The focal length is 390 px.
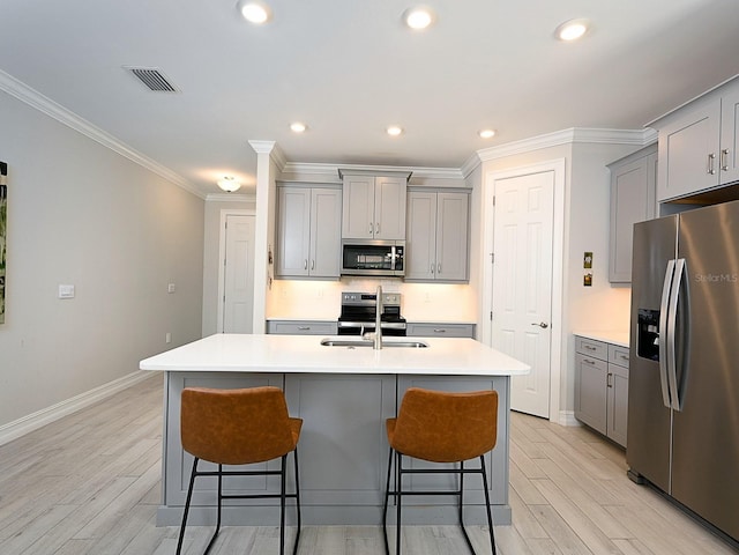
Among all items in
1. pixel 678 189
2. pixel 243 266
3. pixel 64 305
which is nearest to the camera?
pixel 678 189

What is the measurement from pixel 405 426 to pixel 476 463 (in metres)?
0.65

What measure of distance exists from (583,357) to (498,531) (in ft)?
6.28

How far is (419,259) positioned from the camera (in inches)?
180

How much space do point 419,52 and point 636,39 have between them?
1204mm

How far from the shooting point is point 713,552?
187 cm

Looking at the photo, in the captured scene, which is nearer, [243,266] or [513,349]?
[513,349]

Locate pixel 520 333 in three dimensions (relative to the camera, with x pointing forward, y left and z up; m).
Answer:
(3.81, -1.46, -0.54)

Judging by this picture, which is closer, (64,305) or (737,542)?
(737,542)

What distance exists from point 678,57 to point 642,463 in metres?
2.48

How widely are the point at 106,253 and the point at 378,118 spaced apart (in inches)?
119

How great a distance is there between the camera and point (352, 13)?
2.05m

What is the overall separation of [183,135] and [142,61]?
1.39 m

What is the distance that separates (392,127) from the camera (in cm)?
354

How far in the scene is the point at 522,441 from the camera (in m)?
3.17

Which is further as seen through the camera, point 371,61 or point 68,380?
point 68,380

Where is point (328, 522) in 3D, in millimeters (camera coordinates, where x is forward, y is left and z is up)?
(2039, 213, -1267)

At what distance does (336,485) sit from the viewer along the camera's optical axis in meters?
2.05

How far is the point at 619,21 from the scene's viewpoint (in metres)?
2.05

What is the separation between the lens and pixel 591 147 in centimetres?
355

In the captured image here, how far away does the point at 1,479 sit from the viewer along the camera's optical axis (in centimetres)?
239

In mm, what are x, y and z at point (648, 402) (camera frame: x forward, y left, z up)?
(2369, -1681, -755)

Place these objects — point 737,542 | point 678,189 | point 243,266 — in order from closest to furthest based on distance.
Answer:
point 737,542
point 678,189
point 243,266
